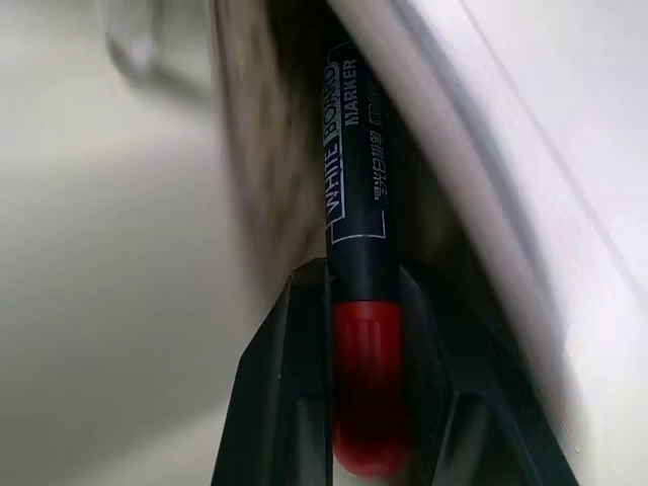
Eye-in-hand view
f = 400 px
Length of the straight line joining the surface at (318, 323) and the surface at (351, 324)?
1.5 cm
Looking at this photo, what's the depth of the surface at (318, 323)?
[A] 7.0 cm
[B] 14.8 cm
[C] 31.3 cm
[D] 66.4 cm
A
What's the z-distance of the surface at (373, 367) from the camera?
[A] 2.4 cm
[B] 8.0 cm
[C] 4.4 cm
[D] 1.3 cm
B
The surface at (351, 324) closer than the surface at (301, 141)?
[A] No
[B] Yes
B
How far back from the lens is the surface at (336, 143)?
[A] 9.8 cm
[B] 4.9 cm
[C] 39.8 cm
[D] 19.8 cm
A
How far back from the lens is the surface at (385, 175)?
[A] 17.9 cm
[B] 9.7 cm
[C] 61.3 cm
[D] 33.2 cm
B
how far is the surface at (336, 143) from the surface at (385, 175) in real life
1.4 cm
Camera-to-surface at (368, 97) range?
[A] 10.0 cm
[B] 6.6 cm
A
